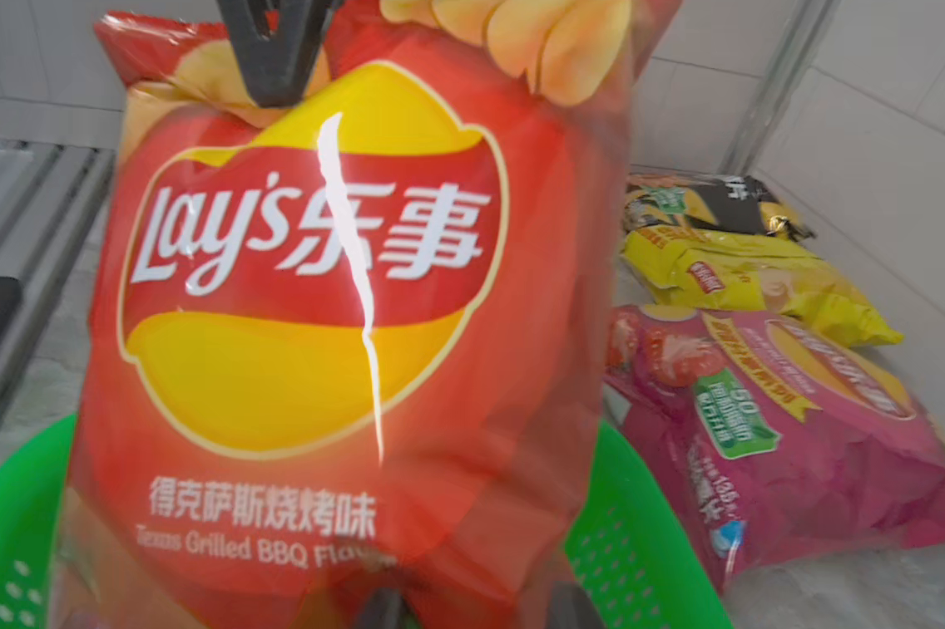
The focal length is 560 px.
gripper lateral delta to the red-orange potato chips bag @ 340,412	Left 2.4 centimetres.
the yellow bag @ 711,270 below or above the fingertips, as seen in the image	Above.
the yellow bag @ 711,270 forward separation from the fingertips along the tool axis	37.5 centimetres.
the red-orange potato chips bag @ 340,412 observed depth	9.8 centimetres.
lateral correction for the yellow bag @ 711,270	Right.
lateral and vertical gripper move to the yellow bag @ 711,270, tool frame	Right 20.0 centimetres, down 11.1 centimetres.
